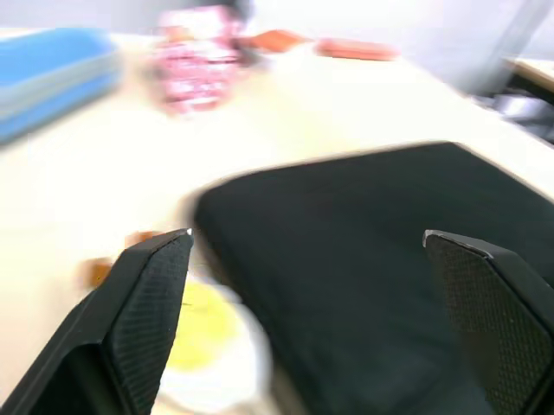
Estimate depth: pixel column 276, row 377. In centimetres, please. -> Close to 18.2 centimetres.
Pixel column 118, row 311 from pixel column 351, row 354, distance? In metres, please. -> Best guess: 0.144 metres.
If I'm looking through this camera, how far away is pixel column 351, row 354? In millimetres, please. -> Estimated at 176 millimetres.
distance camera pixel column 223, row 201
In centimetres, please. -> Around 26.5 centimetres.
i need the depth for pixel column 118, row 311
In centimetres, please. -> That's 6.1 centimetres.
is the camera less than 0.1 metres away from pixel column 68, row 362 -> Yes
